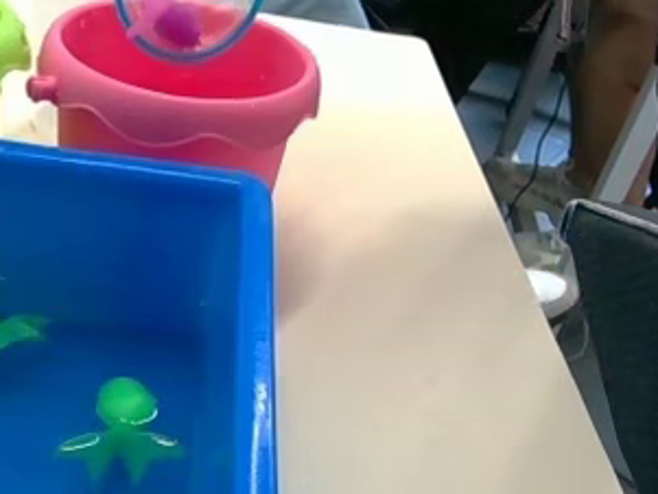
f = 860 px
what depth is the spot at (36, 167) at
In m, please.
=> 0.285 m
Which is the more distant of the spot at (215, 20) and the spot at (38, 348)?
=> the spot at (215, 20)
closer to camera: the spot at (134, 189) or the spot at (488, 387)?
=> the spot at (134, 189)
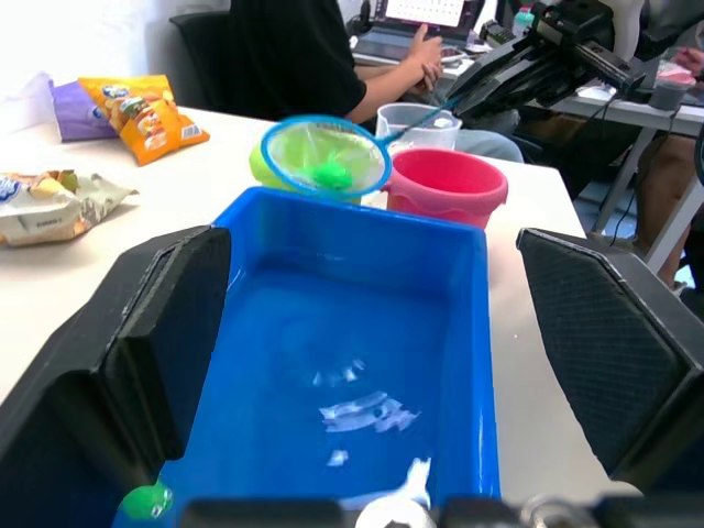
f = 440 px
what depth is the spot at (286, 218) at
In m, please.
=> 0.349 m
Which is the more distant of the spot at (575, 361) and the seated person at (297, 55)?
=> the seated person at (297, 55)
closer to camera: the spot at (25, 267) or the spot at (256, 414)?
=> the spot at (256, 414)
